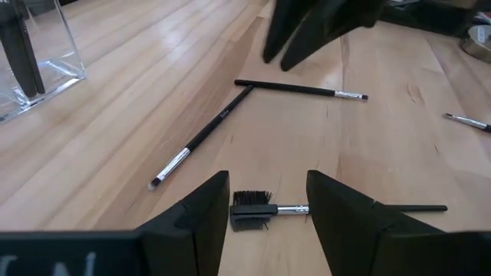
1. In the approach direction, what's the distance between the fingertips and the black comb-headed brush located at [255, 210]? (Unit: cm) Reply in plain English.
Moving straight along its axis, the tool tip reaches the level of the black comb-headed brush located at [255, 210] after 3.6cm.
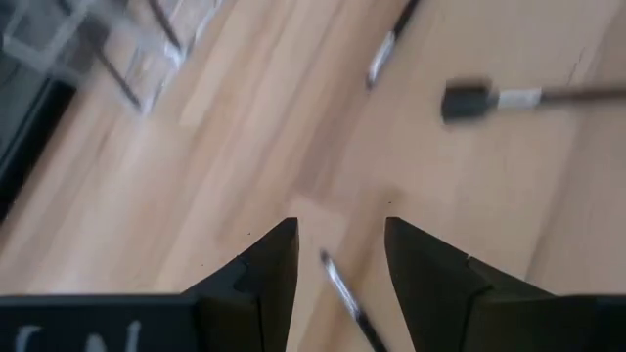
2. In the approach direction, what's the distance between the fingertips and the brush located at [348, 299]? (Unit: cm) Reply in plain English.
Moving straight along its axis, the tool tip reaches the level of the brush located at [348, 299] after 5.0cm.
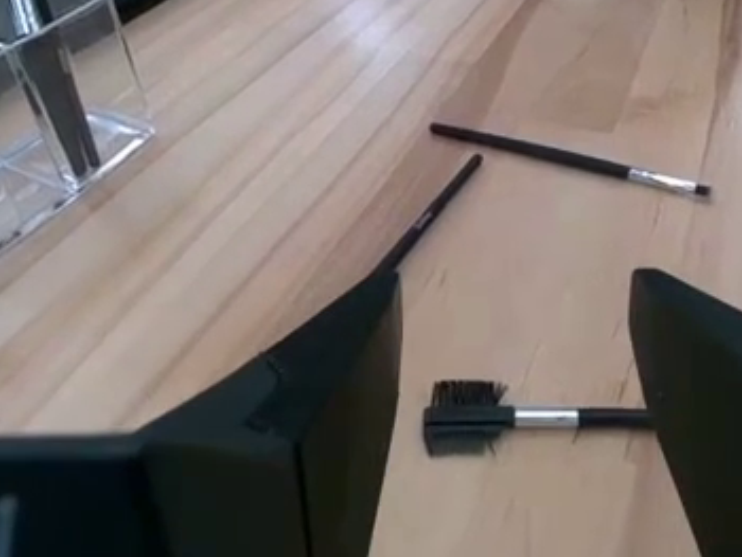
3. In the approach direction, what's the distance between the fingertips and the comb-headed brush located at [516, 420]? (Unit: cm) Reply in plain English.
Moving straight along its axis, the tool tip reaches the level of the comb-headed brush located at [516, 420] after 8.9cm.
